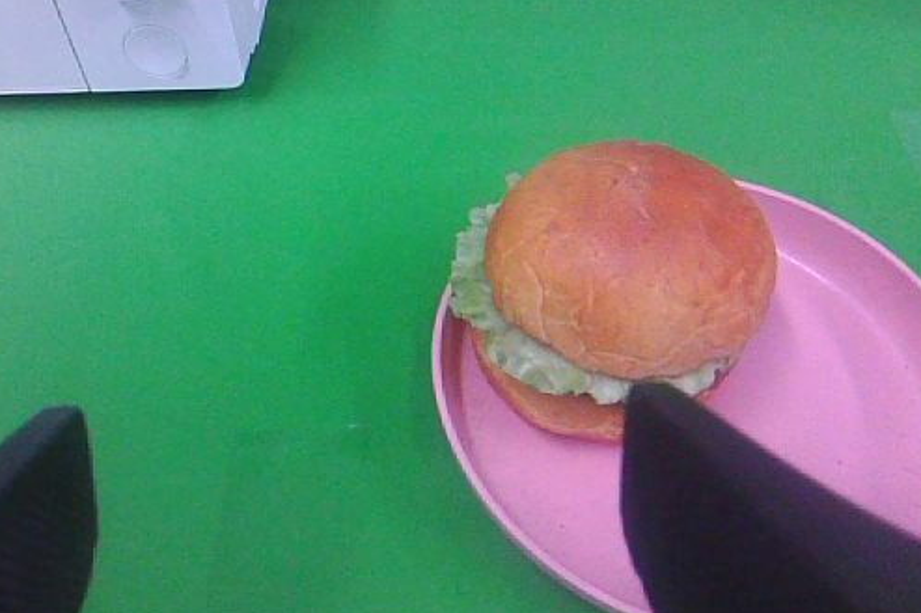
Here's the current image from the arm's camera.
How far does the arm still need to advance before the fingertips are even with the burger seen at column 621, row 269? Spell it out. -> one hundred ninety-two millimetres
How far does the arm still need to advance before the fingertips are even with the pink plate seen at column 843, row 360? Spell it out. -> two hundred forty-five millimetres
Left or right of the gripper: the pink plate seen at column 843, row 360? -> right
